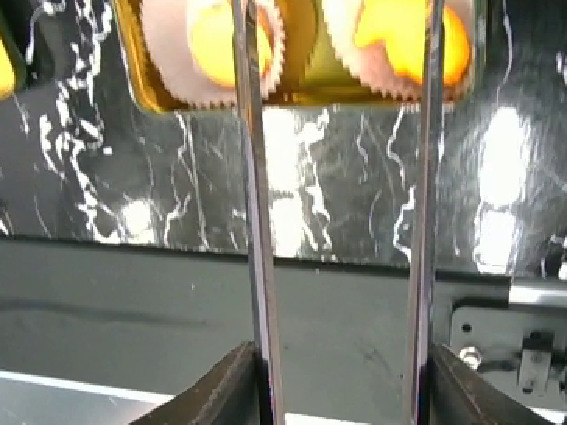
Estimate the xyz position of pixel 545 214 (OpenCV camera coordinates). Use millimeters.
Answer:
(144, 0, 323)

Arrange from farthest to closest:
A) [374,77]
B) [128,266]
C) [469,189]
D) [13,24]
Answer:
[128,266] > [13,24] > [469,189] > [374,77]

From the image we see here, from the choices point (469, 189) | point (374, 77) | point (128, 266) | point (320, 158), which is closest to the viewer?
point (374, 77)

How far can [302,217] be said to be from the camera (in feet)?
1.23

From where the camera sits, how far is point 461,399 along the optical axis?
0.10 meters

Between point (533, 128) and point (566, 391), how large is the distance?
0.483 ft

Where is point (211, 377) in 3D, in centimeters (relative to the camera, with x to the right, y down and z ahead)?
(-1.4, 3.3, 12.0)

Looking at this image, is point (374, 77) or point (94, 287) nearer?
point (374, 77)

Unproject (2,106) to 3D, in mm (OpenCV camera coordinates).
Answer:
(-179, -66, 419)

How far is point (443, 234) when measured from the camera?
34.7 centimetres

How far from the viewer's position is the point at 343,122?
0.34 meters

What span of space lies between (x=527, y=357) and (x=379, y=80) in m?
0.19

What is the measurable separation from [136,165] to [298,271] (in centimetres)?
12.2

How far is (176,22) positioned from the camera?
0.33m

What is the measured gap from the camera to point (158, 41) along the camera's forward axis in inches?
12.95

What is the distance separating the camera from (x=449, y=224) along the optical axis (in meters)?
0.34

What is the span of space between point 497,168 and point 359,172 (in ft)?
0.25

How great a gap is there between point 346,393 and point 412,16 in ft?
0.81

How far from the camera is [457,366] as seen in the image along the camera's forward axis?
0.12m

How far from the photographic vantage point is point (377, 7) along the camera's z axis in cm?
28.7

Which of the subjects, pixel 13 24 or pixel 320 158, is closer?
pixel 320 158

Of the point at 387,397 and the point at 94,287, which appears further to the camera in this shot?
the point at 94,287

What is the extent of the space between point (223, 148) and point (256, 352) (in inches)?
9.89
